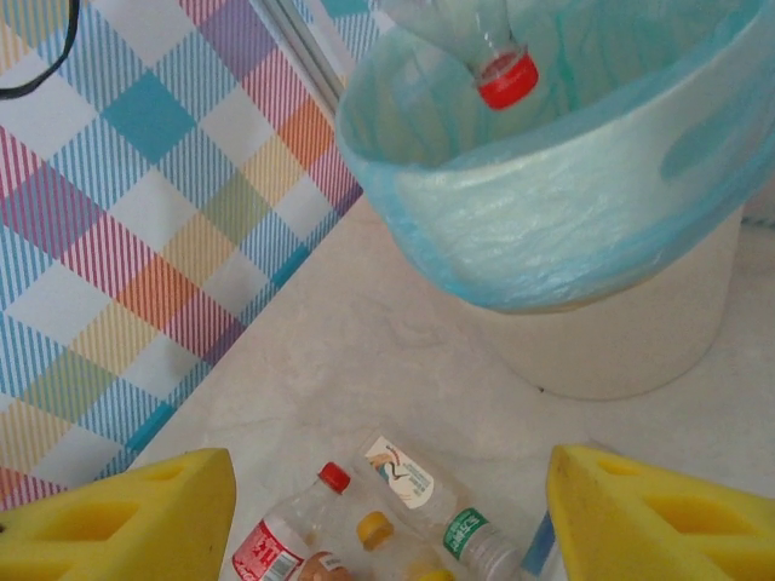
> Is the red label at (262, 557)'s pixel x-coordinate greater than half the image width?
no
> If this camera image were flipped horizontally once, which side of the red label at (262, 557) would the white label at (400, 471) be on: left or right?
left
